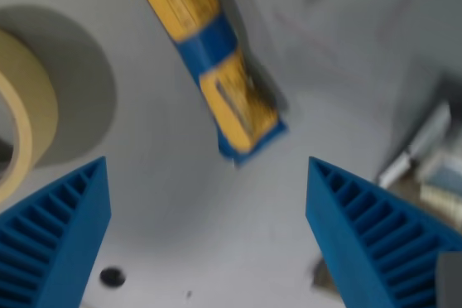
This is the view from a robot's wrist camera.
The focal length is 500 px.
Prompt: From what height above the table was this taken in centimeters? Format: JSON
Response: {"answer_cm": 29.4}

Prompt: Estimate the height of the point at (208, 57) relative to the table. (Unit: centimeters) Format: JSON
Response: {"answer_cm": 3.2}

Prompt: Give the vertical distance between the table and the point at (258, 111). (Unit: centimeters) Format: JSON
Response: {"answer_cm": 2.7}

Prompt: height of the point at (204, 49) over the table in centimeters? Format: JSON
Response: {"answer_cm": 3.2}

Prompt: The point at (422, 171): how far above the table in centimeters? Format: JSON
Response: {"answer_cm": 2.0}

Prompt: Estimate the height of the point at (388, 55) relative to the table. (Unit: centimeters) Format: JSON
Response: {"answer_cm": 0.0}

